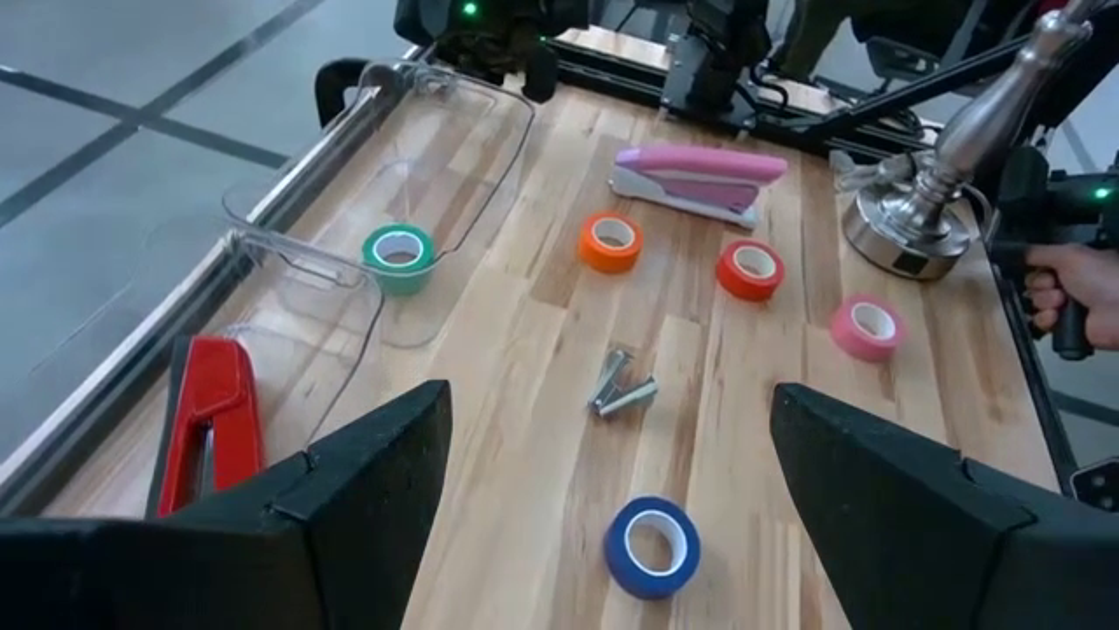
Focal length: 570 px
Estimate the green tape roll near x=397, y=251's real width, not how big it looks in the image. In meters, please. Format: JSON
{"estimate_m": 0.059}
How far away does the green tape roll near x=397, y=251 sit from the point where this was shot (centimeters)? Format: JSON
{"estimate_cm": 51.8}
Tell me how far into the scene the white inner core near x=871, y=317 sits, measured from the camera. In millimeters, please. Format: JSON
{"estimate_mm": 545}
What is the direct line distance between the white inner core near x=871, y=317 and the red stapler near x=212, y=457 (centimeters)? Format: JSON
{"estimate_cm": 55.9}
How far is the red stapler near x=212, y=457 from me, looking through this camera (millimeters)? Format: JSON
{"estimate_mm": 346}
